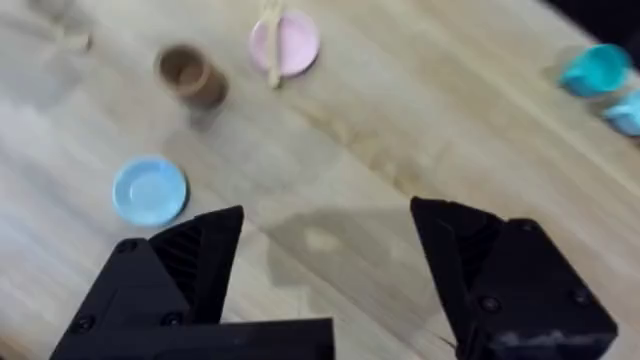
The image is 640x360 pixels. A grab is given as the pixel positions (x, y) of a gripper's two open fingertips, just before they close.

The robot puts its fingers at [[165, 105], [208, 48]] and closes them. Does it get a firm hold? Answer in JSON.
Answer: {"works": true}

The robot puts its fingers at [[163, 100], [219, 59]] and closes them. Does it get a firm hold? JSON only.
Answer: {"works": true}

